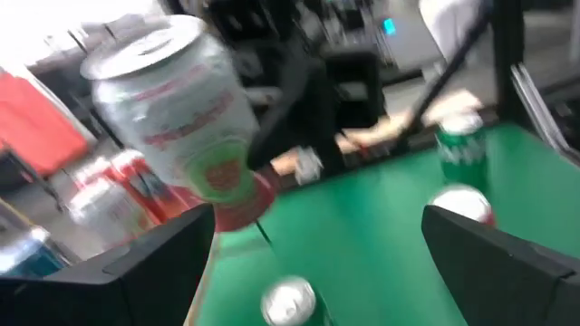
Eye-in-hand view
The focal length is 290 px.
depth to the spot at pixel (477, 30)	486 millimeters
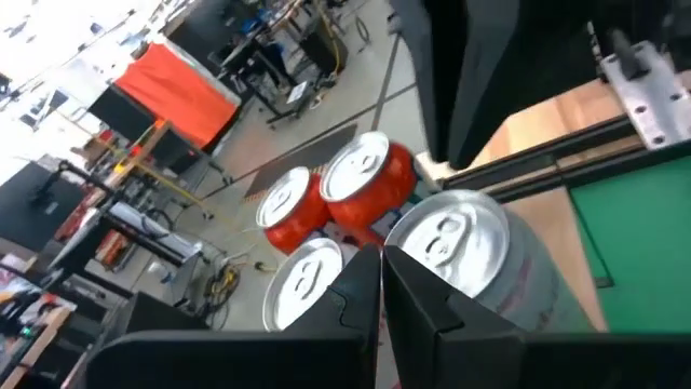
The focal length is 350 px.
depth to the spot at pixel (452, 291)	73 millimeters
